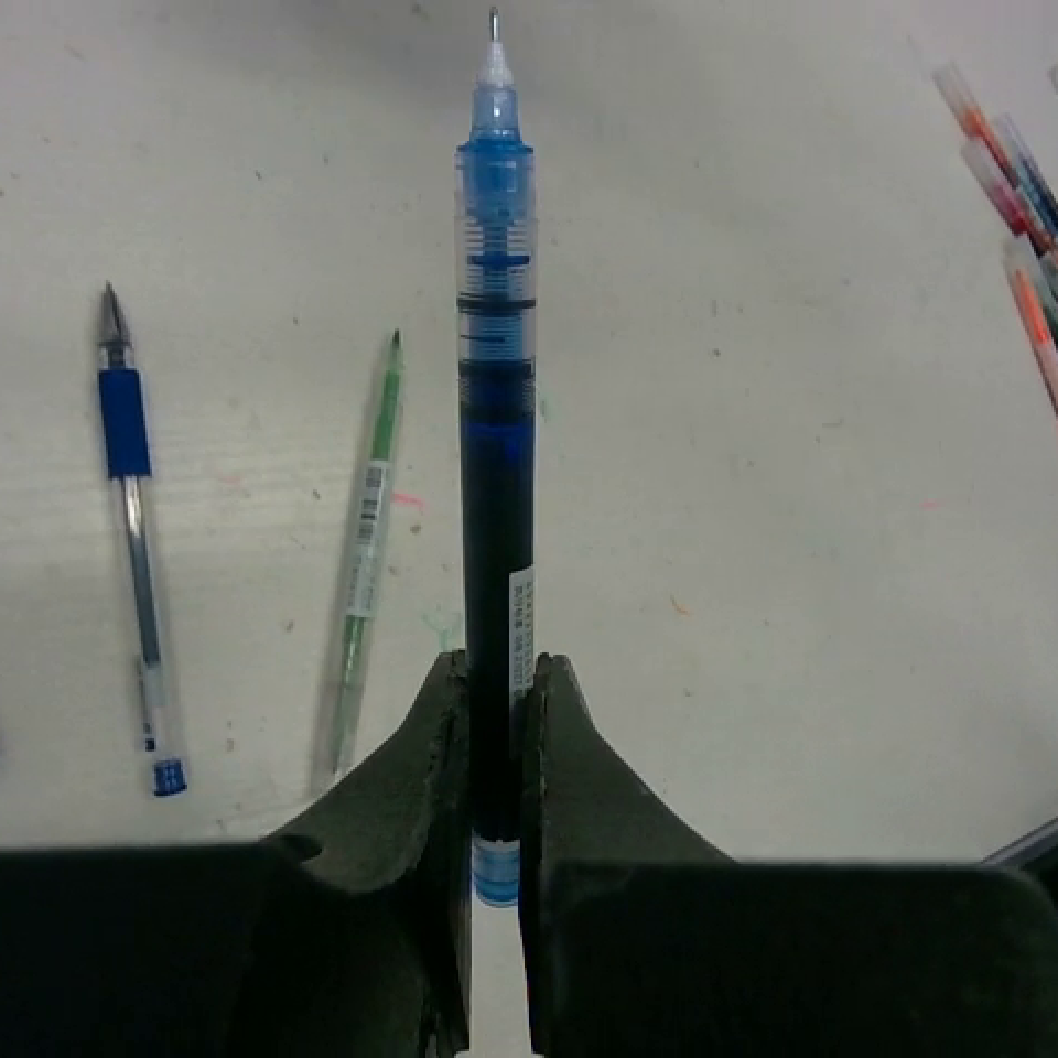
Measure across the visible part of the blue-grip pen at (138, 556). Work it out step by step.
Physical size: about 13.9 cm
Opposite edges: (108, 285), (166, 795)
Size in the image = sqrt((166 - 108)^2 + (795 - 285)^2) = 513 px
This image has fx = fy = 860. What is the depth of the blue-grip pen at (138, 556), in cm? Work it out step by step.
Depth = focal length * physical size / size in the image = 860 * 13.9 / 513 = 23.3 cm
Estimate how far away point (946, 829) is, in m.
0.397
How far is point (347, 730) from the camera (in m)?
0.253
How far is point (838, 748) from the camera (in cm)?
36.5
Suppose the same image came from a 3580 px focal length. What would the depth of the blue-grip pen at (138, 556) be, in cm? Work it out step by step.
Depth = focal length * physical size / size in the image = 3580 * 13.9 / 513 = 97.0 cm
